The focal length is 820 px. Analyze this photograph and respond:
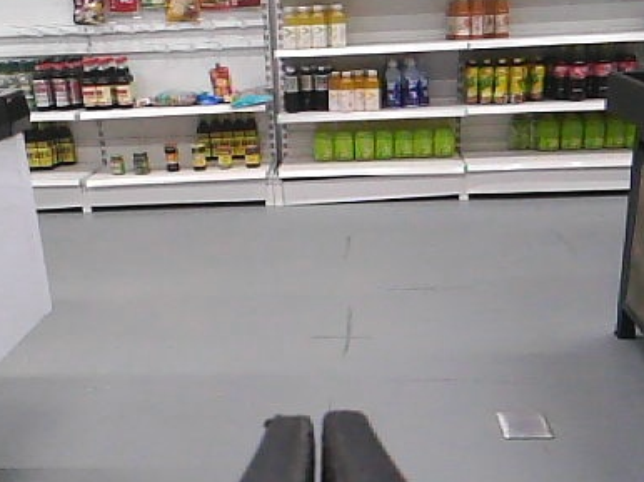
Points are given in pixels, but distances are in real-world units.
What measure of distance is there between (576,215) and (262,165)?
1.507m

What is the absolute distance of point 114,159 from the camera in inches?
162.68

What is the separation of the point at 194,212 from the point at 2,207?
2244mm

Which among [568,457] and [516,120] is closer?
[568,457]

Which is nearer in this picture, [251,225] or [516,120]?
[251,225]

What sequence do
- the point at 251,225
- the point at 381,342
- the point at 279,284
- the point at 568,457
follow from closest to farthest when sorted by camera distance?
1. the point at 568,457
2. the point at 381,342
3. the point at 279,284
4. the point at 251,225

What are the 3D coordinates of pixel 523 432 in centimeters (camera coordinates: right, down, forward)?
(47.3, 45.5, 195.2)

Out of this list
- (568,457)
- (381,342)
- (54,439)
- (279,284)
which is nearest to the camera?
(568,457)

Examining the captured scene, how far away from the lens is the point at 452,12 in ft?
13.012

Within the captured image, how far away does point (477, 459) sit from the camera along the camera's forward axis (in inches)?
72.90

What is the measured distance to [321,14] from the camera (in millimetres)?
3826

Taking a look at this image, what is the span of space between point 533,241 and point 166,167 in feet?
6.201

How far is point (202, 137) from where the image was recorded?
13.866ft

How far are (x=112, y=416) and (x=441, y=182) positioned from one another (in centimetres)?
226.3

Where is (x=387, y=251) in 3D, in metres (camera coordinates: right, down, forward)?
(0.259, 0.041, 3.287)

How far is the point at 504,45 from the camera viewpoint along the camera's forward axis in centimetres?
388.1

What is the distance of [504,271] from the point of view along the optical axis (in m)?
3.005

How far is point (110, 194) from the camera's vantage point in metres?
4.031

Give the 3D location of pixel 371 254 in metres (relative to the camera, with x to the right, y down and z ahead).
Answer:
(0.191, 0.053, 3.250)

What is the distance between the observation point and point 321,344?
2465mm

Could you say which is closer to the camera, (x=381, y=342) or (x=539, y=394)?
(x=539, y=394)

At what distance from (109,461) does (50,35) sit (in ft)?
9.498

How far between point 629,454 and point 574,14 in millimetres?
2765
